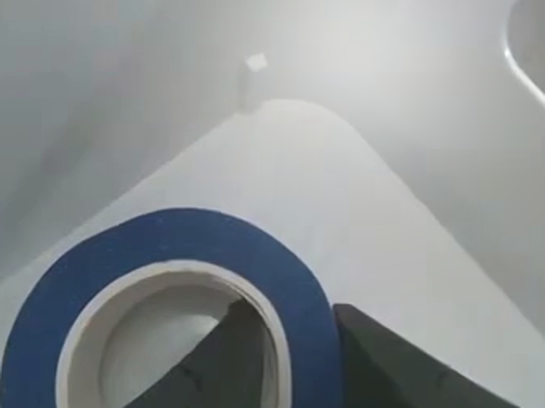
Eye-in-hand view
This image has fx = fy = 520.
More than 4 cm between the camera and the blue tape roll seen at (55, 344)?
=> yes
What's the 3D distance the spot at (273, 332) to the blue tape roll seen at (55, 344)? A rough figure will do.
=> 4 cm
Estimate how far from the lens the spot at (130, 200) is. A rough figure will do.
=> 13 cm
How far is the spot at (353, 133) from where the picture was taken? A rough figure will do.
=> 14 cm
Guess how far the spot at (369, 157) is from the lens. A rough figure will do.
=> 14 cm
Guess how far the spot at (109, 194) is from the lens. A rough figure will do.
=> 13 cm
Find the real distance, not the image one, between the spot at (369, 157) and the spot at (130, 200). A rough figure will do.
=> 6 cm
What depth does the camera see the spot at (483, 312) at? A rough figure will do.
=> 13 cm
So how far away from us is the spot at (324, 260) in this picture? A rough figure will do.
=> 13 cm
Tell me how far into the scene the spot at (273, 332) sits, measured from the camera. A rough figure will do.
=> 9 cm
